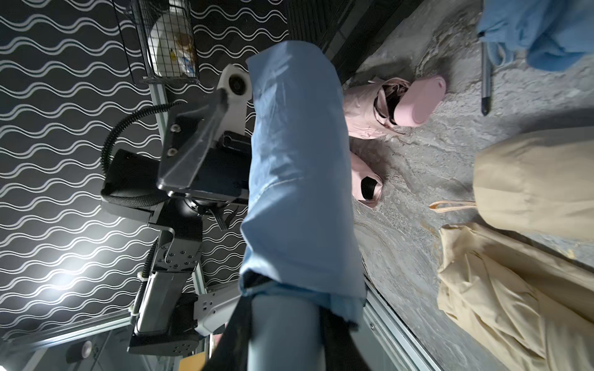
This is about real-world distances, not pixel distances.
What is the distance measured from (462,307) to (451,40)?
24.7 cm

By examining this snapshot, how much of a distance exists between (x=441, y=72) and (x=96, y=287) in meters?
0.962

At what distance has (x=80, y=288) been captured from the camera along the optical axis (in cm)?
62.6

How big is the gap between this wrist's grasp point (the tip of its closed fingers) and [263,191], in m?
0.048

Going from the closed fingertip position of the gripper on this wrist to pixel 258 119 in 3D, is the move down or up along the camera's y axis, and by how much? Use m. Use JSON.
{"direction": "up", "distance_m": 0.084}

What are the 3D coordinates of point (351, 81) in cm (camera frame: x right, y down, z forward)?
(11.8, -17.2, 38.2)

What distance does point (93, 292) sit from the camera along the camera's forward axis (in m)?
0.643

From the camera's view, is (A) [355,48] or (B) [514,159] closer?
(B) [514,159]

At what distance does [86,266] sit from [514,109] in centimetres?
94.4

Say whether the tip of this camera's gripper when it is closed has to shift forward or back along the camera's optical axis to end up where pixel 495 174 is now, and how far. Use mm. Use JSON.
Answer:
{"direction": "forward", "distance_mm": 66}

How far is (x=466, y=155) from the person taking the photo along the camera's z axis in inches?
8.50

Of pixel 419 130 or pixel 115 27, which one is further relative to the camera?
pixel 115 27

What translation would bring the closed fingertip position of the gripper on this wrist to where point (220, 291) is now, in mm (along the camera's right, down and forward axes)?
(-144, 168, 347)

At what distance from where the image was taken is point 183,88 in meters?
0.556

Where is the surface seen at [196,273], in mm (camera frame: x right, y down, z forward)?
(-307, 289, 701)

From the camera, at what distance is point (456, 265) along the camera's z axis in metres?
0.198

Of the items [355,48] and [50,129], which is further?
[50,129]

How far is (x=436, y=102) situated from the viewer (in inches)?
8.63

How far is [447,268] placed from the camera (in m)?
0.202

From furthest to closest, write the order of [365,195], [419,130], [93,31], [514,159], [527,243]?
[93,31] → [365,195] → [419,130] → [527,243] → [514,159]

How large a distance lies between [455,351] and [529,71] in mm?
292

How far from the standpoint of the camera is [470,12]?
0.196m

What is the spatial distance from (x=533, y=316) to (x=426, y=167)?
15.4 cm

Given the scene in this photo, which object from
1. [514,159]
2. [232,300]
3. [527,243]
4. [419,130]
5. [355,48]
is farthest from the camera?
[232,300]

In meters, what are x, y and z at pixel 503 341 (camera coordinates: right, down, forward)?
(0.171, 0.118, 0.164)

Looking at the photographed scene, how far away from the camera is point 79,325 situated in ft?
2.134

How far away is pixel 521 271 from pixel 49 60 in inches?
33.37
